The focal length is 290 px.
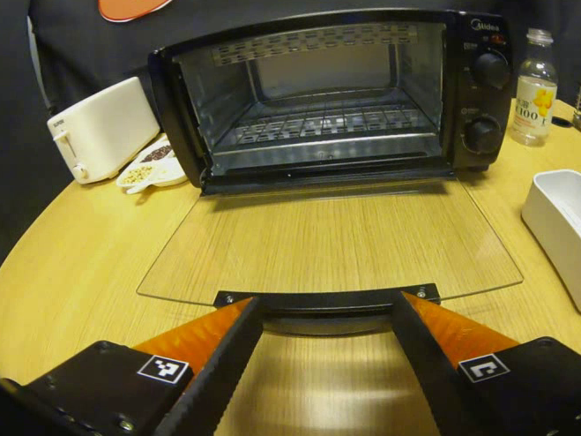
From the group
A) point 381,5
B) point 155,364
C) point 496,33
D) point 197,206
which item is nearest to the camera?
point 155,364

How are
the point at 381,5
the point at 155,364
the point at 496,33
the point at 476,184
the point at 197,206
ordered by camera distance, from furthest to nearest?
the point at 381,5
the point at 197,206
the point at 476,184
the point at 496,33
the point at 155,364

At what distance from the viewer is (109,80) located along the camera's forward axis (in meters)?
0.500

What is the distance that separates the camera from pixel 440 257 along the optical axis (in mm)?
196

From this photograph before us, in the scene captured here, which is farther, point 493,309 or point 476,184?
point 476,184

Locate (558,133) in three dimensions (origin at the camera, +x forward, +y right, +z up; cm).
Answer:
(27.1, 41.9, 13.6)

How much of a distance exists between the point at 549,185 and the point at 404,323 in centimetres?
21.0

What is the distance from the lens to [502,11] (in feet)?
1.067

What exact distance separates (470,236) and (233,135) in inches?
11.18

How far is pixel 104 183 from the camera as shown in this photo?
42.2 cm

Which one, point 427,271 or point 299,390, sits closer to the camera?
point 299,390

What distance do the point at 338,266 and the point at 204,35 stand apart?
0.796ft

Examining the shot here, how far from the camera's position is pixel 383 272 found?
20.0 cm

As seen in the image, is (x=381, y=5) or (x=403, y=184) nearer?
(x=403, y=184)

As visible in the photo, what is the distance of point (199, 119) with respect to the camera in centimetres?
26.5

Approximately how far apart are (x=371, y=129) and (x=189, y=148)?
7.68 inches

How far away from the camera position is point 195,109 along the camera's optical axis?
25.5 centimetres

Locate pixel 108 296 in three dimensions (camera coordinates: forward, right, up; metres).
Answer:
(0.229, -0.185, -0.094)

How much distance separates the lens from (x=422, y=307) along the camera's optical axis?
0.125 metres

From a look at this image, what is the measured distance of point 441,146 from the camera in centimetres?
23.0

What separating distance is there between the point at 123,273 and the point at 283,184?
0.200 metres

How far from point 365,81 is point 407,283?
35.9 centimetres

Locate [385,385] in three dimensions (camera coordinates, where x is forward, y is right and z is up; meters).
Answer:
(0.132, 0.050, -0.115)
